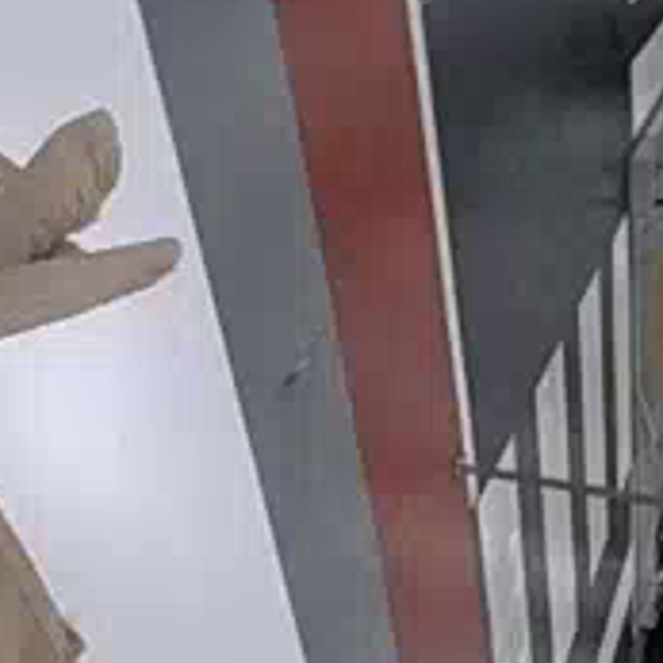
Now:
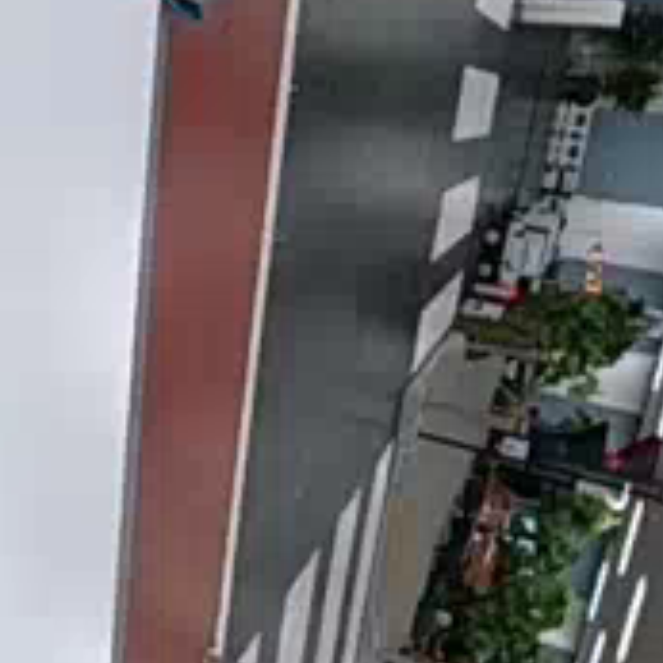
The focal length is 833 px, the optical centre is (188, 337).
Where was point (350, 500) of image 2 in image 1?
[588, 285]
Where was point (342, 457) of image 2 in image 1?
[568, 244]
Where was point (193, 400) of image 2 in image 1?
[375, 208]
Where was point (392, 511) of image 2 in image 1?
[643, 289]
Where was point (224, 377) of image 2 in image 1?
[404, 178]
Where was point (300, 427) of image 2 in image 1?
[508, 217]
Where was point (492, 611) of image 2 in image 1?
out of view
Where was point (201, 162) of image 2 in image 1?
out of view
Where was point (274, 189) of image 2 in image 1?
out of view
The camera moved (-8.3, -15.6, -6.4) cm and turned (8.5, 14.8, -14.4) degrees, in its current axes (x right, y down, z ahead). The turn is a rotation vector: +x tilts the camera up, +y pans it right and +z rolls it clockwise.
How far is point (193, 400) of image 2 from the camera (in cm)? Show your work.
Match in image 1: (375, 208)
Lens distortion: small
Corrected for the turn = (375, 208) rotated by (-8.5, -14.8, 14.4) degrees = (168, 356)
Shift in y = 356 - 400 = -44 px
Pixels from centre = 356 - 337 = 19 px
Depth = (focal length * move down - pixels from centre * move ahead) / shift = (833 * (-15.6) - 19 * (-6.4)) / (-44) = (-12994.8 - (-121.6)) / (-44) = -12873.2 / (-44) = 292.6 cm
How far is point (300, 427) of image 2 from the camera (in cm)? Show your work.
Match in image 1: (508, 217)
Lens distortion: small
Corrected for the turn = (508, 217) rotated by (-8.5, -14.8, 14.4) degrees = (283, 396)
Shift in y = 396 - 427 = -31 px
Pixels from centre = 396 - 337 = 59 px
Depth = (focal length * move down - pixels from centre * move ahead) / shift = (833 * (-15.6) - 59 * (-6.4)) / (-31) = (-12994.8 - (-377.6)) / (-31) = -12617.2 / (-31) = 407.0 cm
